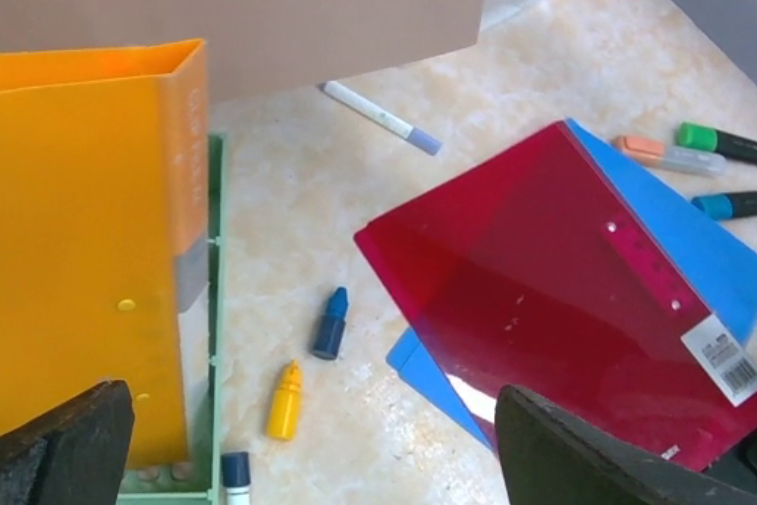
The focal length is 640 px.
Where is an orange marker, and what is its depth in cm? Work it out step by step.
Location: (286, 400)
Edges: (278, 439), (296, 362)
Apparent span = √((296 - 278)² + (439 - 362)²) = 79 px
True span ≈ 5.9 cm
Distance from the camera = focal length · true span / apparent span = 640 · 5.9 / 79 = 47.8 cm
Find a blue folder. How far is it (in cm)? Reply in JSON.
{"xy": [731, 276], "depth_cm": 58.9}
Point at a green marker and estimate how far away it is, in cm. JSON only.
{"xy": [701, 137], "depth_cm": 62.1}
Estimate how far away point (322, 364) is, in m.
0.500
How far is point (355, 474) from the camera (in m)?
0.480
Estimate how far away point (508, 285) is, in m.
0.546
